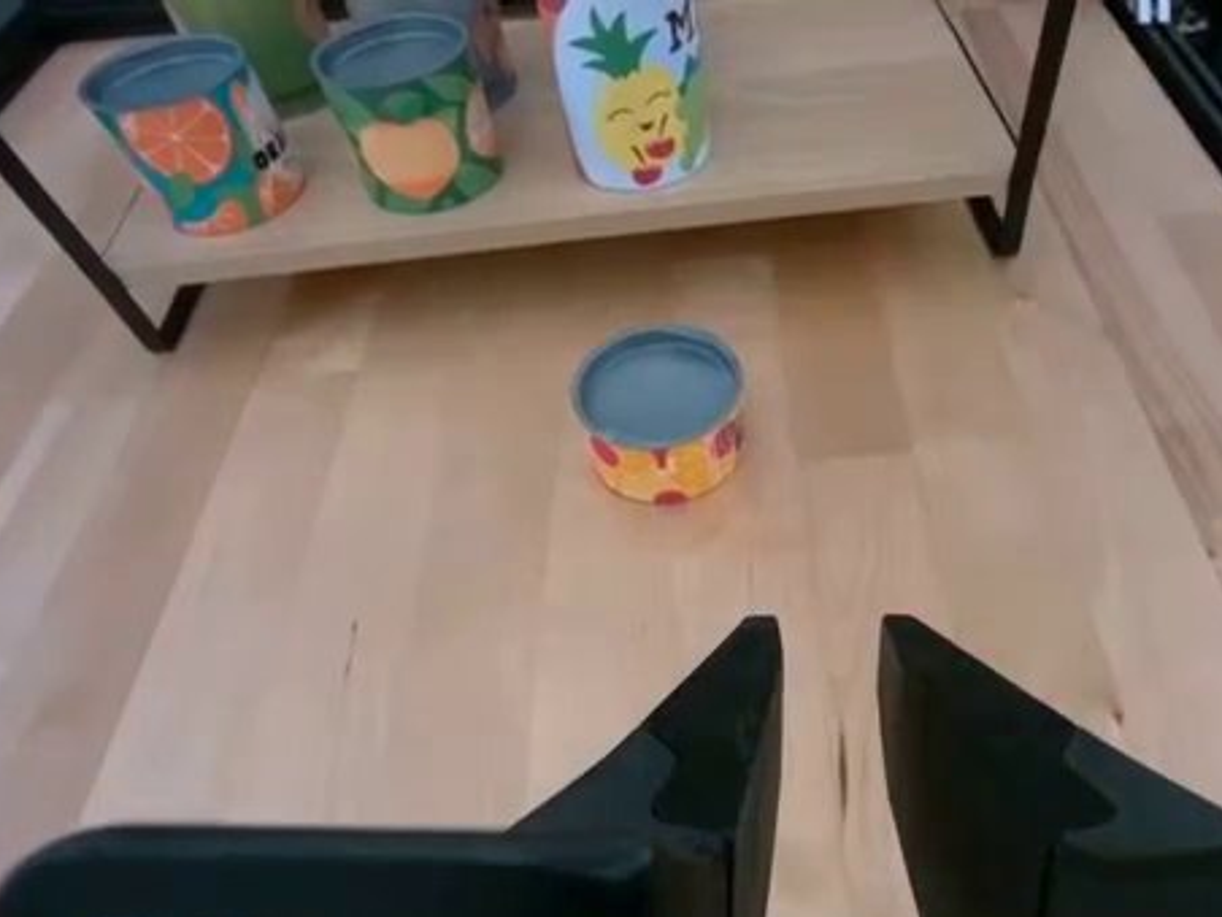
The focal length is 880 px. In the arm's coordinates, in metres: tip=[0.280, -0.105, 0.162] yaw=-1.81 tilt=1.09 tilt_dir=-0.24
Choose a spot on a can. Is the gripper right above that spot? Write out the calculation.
Can: at (661, 382)
Going straight down, the gripper lands: below the image
Gap right in the image ≈ -0.044 m
Gap up in the image ≈ 0.205 m
Image right, in the arm's axes = (cos(yaw), sin(yaw)) = (cos(-1.81), sin(-1.81)) = (-0.237, -0.972)
Image up, in the arm's axes = (-sin(yaw), cos(yaw)) = (0.972, -0.237)
Move = gap right × image right + gap up × image up = -0.044 × (-0.237, -0.972) + 0.205 × (0.972, -0.237) = (0.210, -0.006) m
New position = tip + move = (0.280, -0.105) + (0.210, -0.006) = (0.490, -0.111) m
Length of the move = √(0.210² + (-0.006)²) = 0.210 m
Lined up (within 0.02 m)? 0.210 ≥ 0.02, so no
